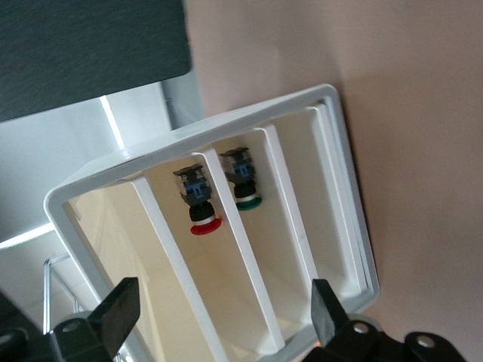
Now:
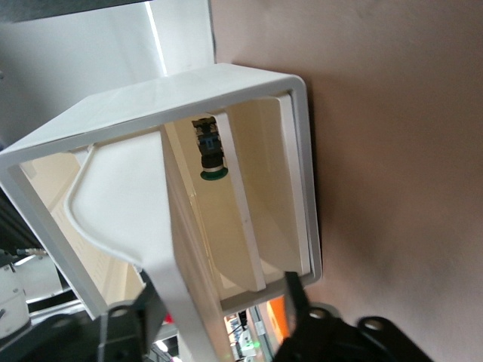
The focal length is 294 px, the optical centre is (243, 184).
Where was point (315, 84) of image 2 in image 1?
[346, 91]
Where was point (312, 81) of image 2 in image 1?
[342, 89]
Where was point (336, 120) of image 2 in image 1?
[379, 112]
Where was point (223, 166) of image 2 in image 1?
[255, 195]
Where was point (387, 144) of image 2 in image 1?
[452, 107]
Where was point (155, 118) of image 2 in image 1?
[213, 133]
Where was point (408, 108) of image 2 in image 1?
[473, 64]
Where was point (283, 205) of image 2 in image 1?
[320, 225]
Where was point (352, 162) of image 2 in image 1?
[408, 144]
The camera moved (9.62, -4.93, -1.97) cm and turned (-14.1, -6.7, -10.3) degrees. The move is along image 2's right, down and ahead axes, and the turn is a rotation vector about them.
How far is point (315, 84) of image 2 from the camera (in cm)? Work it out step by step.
In image 1: (346, 91)
Lens distortion: small
Corrected for the turn = (346, 91) rotated by (14.1, 6.7, 10.3) degrees = (426, 23)
Parallax in x = 426 − 315 = 111 px
Pixels from centre = 426 − 243 = 183 px
Depth = (focal length × move right − pixels from centre × move ahead) / parallax = (294 × 9.62 − 183 × (-1.97)) / 111 = (2828.28 − (-360.51)) / 111 = 3188.79 / 111 = 28.7 cm
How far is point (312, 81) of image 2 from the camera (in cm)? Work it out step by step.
In image 1: (342, 89)
Lens distortion: small
Corrected for the turn = (342, 89) rotated by (14.1, 6.7, 10.3) degrees = (422, 20)
Parallax in x = 422 − 312 = 110 px
Pixels from centre = 422 − 243 = 179 px
Depth = (focal length × move right − pixels from centre × move ahead) / parallax = (294 × 9.62 − 179 × (-1.97)) / 110 = (2828.28 − (-352.63)) / 110 = 3180.91 / 110 = 28.9 cm
